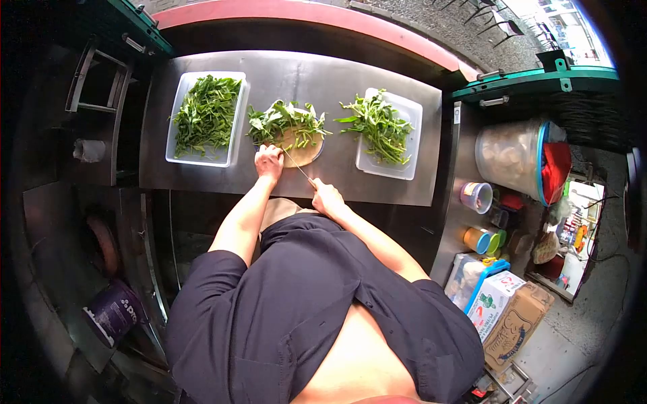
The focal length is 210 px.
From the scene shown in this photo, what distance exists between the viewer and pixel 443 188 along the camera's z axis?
94.0 cm

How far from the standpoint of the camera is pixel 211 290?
218 millimetres

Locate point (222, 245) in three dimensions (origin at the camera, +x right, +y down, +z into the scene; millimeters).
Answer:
(-198, 85, 357)

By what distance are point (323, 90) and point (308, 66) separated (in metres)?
0.118

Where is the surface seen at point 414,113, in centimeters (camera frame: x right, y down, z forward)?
(39.1, -38.3, 79.0)

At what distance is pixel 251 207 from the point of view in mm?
464

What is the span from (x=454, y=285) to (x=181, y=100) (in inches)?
62.36

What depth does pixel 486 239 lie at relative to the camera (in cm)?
86.8

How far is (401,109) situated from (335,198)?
49.8 cm

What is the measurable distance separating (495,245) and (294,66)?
152.2 cm

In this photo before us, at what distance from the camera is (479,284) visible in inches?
29.09

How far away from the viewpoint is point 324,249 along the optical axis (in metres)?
0.366

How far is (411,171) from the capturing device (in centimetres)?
84.1

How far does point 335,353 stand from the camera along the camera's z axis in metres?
0.163

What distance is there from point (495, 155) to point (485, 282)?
0.611m

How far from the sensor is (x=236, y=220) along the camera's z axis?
0.415 metres

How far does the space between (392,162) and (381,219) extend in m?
0.941

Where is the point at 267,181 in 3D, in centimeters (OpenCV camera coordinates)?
(-17.6, -6.0, 60.6)
